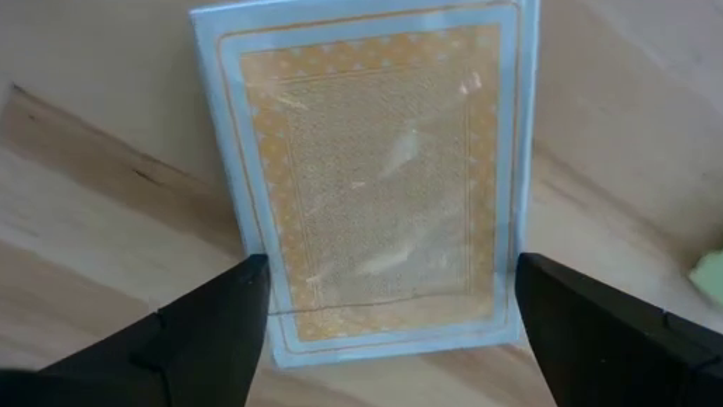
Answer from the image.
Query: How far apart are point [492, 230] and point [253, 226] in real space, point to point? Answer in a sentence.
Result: The vector from point [492, 230] to point [253, 226] has a length of 5.5 cm.
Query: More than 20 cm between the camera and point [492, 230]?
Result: No
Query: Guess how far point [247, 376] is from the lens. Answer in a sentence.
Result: Looking through the camera, point [247, 376] is about 9.2 cm away.
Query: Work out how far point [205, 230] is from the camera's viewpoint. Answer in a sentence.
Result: The distance from the camera to point [205, 230] is 12.3 cm.
